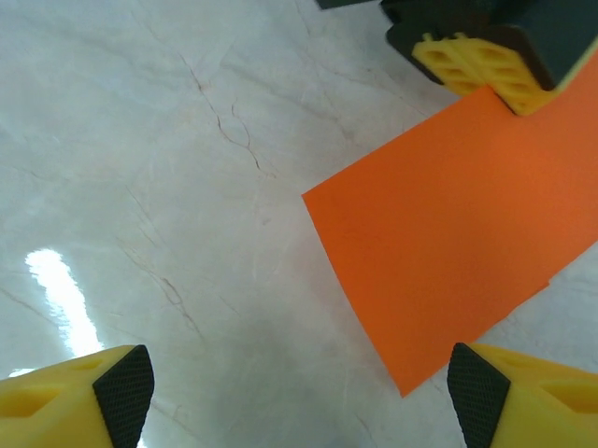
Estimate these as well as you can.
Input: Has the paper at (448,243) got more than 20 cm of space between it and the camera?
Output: no
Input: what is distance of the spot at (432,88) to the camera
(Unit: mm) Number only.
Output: 196
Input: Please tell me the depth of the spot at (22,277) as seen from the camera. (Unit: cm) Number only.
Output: 15.0
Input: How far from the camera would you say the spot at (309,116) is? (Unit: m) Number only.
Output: 0.184
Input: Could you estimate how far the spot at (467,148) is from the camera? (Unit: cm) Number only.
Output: 14.2
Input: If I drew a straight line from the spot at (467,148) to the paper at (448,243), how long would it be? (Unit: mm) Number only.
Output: 38
